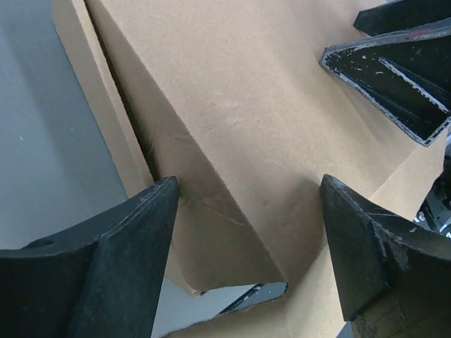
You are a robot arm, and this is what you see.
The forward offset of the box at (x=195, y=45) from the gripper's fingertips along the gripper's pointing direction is 5.8 cm.
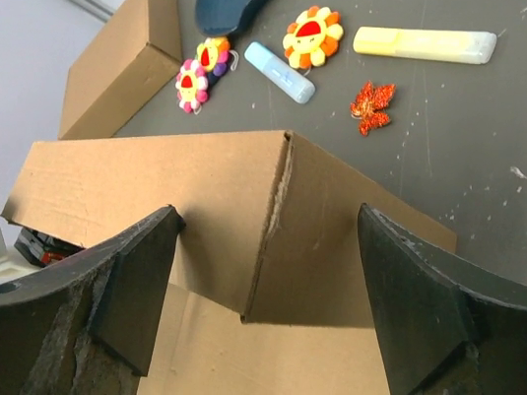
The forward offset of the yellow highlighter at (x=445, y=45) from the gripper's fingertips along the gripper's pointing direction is 17.0 cm.
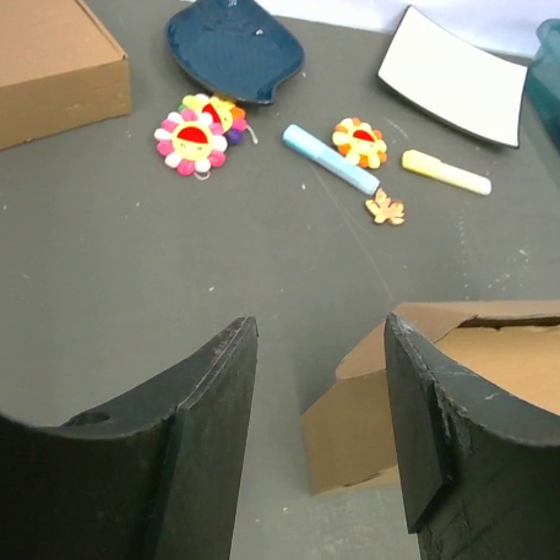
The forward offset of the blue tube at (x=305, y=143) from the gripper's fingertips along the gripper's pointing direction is 35.5 cm.
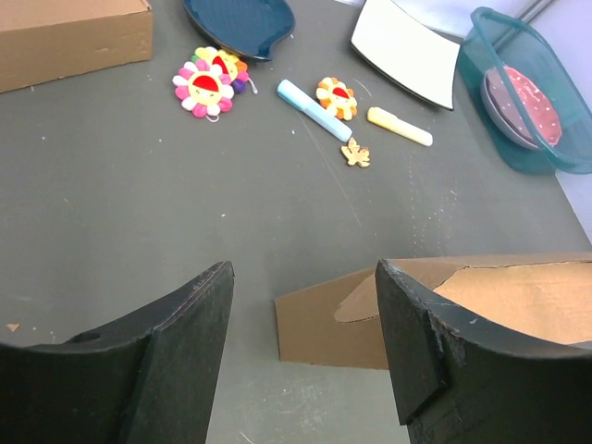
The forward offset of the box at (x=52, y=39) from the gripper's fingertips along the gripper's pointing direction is 25.9 cm.
